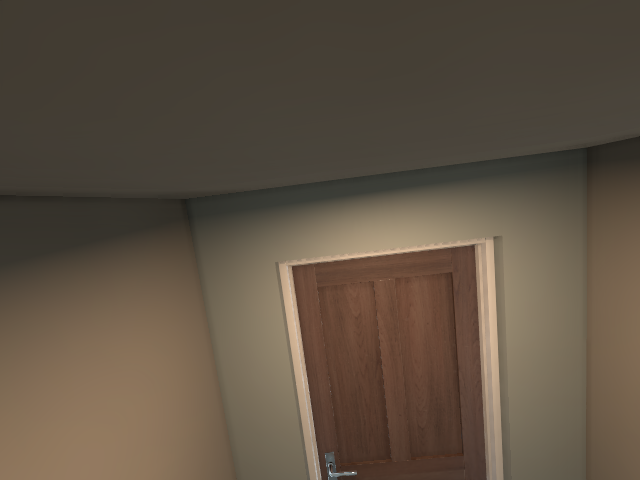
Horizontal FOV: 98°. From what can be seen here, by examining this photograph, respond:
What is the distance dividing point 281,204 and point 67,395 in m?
0.737

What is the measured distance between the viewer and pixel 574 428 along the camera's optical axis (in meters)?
1.117

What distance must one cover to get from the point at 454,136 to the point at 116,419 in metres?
0.890

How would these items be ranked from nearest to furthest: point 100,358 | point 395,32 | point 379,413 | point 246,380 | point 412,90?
point 395,32 → point 412,90 → point 100,358 → point 246,380 → point 379,413

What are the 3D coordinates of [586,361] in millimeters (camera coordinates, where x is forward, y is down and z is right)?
(1077, 471, 1033)

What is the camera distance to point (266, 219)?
1.035 metres

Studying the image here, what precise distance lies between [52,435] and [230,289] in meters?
0.620

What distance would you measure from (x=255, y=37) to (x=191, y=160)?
282 mm

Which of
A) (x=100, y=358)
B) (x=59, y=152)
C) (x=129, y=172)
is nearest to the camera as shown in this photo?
(x=59, y=152)

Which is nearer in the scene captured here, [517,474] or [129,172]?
[129,172]

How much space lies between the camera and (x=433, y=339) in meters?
1.220

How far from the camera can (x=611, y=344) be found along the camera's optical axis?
968mm

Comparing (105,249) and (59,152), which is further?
(105,249)

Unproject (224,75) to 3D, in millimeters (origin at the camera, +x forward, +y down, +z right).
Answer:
(155, -91, -53)

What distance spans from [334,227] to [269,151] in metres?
0.675

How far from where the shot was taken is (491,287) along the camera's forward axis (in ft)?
3.618

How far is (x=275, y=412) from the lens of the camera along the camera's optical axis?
1.142 metres

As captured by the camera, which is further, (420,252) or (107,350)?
(420,252)

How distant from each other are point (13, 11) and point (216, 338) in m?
1.156

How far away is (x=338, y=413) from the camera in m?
1.280

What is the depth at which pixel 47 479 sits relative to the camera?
1.541ft

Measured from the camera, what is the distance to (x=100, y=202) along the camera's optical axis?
648mm

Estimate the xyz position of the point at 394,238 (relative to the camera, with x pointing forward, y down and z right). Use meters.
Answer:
(1.032, -0.006, 0.277)
